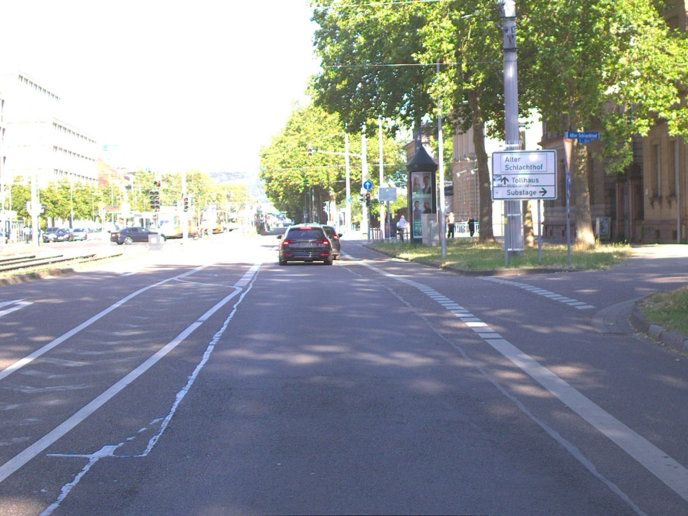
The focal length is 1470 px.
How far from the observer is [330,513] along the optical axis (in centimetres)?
780

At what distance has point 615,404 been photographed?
12.3 m

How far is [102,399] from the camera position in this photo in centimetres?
1244

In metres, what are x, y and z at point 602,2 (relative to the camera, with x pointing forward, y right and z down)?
(45.63, 8.02, -7.88)

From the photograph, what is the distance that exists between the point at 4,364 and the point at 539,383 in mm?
5519

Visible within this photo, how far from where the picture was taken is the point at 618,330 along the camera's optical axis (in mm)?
18632

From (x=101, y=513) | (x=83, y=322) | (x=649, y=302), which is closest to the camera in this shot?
(x=101, y=513)

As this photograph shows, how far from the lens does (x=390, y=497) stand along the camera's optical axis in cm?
830

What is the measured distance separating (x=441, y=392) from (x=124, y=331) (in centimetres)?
727

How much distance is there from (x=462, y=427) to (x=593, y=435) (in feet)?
3.24

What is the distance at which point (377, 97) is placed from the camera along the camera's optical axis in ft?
216

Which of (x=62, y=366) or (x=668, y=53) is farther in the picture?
(x=668, y=53)

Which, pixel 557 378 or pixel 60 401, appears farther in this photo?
pixel 557 378

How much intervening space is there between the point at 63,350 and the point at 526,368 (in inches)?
211

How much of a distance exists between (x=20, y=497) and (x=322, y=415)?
3.83m

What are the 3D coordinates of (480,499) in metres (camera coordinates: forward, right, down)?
(8.26, 0.77, 1.34)

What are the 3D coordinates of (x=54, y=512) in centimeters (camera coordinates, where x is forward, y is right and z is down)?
(778, -152, 133)

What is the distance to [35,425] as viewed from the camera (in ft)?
35.7

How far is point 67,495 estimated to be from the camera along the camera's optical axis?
26.9 feet

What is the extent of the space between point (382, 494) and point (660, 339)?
957 centimetres

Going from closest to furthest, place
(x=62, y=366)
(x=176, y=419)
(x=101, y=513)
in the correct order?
(x=101, y=513) < (x=176, y=419) < (x=62, y=366)

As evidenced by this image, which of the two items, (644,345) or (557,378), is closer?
(557,378)

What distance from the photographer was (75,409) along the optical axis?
1182 cm
